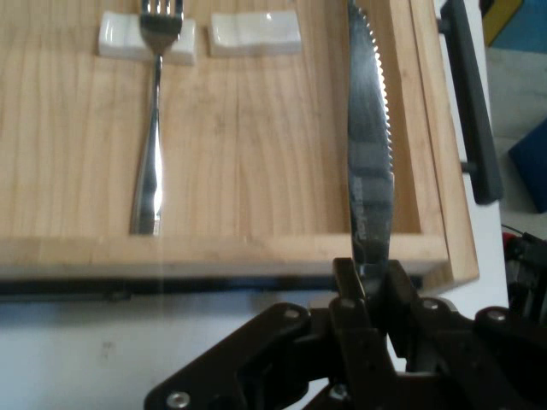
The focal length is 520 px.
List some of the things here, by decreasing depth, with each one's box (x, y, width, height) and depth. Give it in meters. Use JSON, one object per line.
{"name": "silver fork", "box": [130, 0, 54, 235], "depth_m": 0.409}
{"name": "wooden tray", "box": [0, 0, 478, 289], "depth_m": 0.408}

